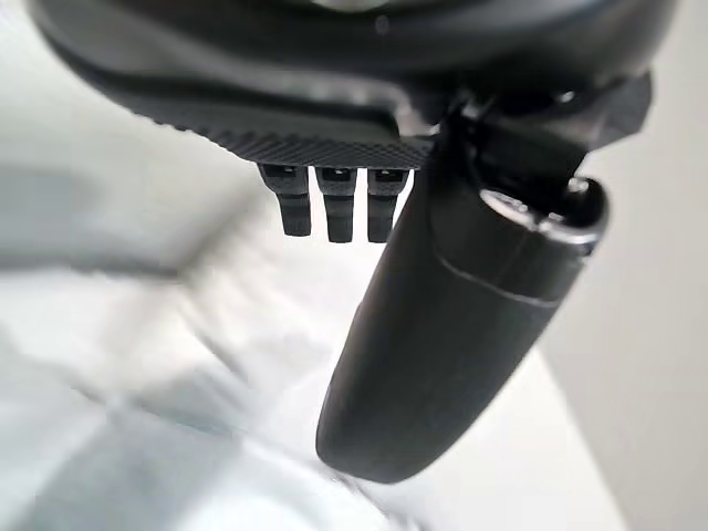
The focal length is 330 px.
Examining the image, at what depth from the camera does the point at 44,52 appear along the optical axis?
0.555 ft

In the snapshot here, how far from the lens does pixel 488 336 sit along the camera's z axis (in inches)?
2.51

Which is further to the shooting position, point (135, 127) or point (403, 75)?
point (135, 127)

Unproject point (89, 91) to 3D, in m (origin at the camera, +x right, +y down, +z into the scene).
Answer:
(-0.160, -0.107, 0.189)

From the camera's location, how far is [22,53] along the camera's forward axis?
16.4 cm

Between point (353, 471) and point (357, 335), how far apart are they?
0.153 feet

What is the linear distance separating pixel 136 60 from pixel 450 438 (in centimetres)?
9.7

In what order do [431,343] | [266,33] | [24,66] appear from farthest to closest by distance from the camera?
1. [24,66]
2. [431,343]
3. [266,33]

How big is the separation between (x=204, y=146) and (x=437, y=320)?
0.804 feet

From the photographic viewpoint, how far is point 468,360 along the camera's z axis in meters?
0.07

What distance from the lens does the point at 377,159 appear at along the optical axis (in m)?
0.07

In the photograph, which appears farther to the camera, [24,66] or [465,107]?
[24,66]

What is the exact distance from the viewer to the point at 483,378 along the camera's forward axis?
71 mm

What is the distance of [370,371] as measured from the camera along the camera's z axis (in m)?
0.08

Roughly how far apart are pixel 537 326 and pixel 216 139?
72 millimetres

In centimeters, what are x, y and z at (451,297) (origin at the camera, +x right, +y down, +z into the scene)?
(1.5, 0.3, 6.1)

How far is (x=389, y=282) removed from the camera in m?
0.07

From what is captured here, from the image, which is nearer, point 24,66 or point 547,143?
point 547,143

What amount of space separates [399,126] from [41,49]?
22.5cm

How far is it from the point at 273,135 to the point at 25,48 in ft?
0.68

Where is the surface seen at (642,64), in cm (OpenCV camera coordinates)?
(3.9, -3.1, 4.8)

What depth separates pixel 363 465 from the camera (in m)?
0.10

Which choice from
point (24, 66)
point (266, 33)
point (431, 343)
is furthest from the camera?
point (24, 66)
